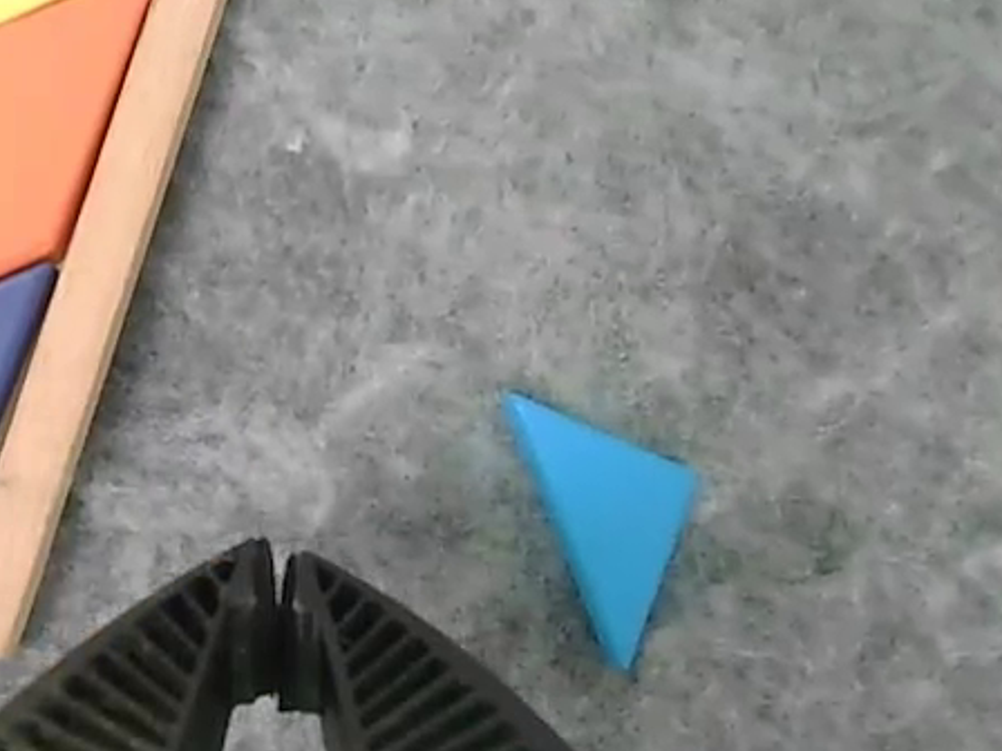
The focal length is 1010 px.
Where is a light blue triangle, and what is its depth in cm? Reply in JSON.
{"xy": [607, 517], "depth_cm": 16.4}
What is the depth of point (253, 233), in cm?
16.6
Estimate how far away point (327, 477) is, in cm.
16.5
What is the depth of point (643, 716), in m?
0.168
